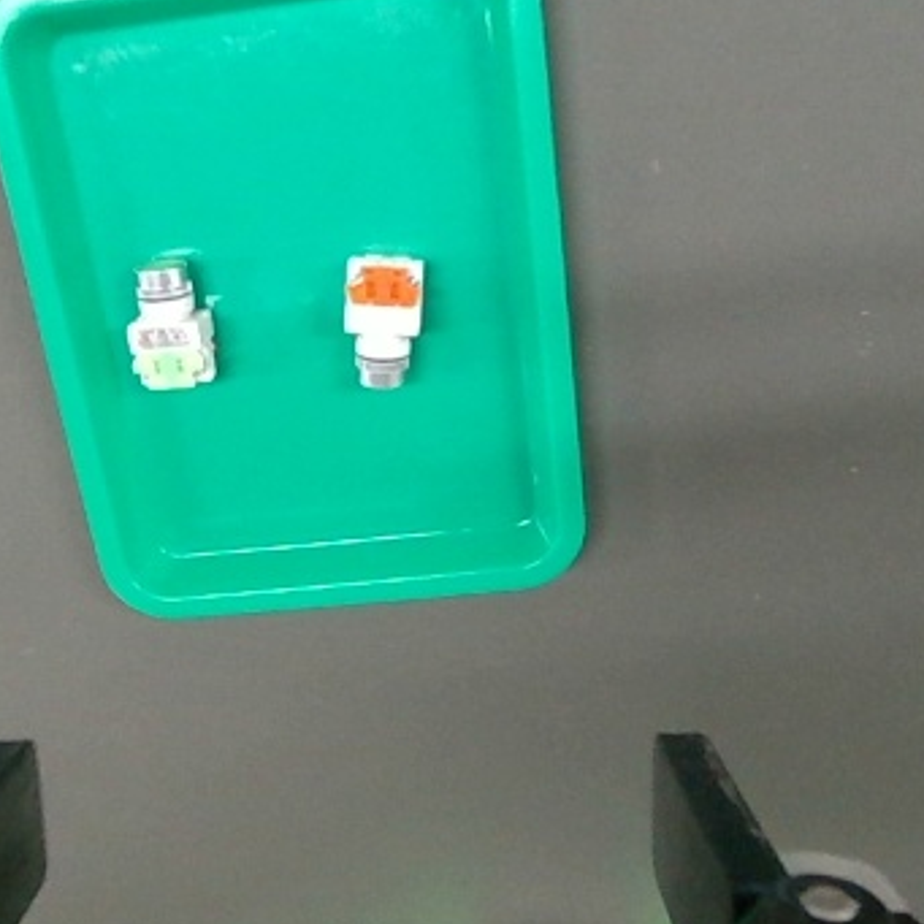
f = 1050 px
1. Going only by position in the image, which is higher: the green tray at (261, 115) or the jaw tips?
The green tray at (261, 115)
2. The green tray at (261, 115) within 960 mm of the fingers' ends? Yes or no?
Yes
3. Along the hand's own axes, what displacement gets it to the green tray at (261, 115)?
Left 67 mm / up 176 mm / forward 369 mm
